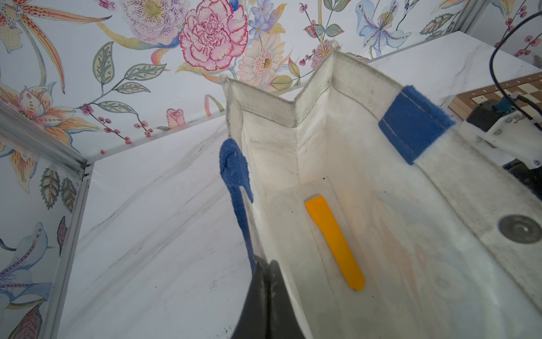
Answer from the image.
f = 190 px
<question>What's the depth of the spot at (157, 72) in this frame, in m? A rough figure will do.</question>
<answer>0.43 m</answer>
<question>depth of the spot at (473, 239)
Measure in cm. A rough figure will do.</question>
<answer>12 cm</answer>
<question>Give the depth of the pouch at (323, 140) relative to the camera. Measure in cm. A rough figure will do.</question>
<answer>26 cm</answer>
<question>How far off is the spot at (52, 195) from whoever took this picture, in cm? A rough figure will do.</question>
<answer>43 cm</answer>
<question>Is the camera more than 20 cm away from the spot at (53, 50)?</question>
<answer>yes</answer>
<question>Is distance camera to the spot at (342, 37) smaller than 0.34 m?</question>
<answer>no</answer>
